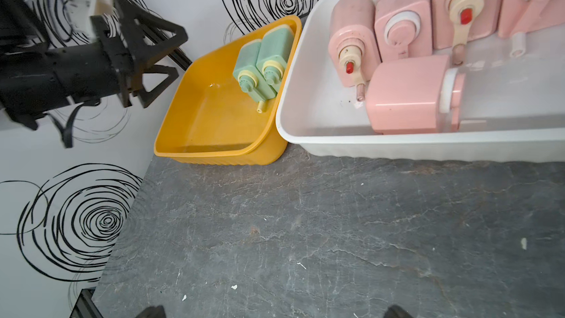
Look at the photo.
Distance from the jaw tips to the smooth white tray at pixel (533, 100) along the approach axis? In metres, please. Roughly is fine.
0.16
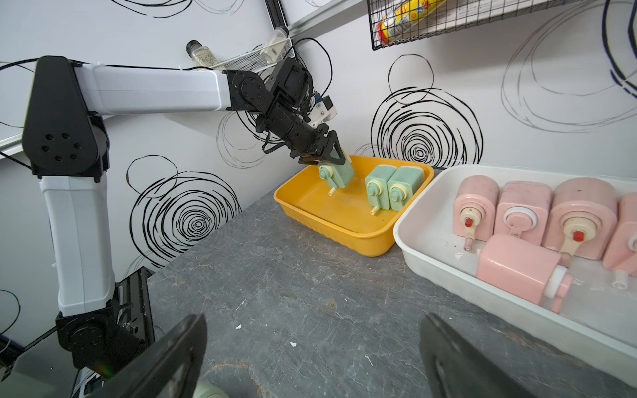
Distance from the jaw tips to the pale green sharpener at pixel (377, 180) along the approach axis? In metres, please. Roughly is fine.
0.39
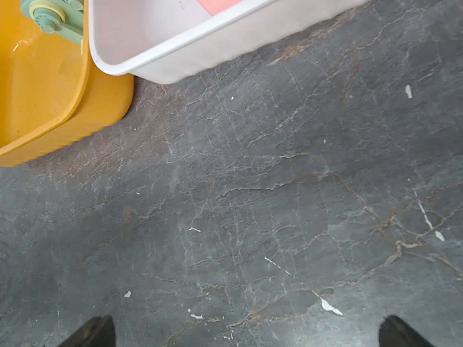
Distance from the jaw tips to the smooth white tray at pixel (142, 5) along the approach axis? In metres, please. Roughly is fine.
0.29
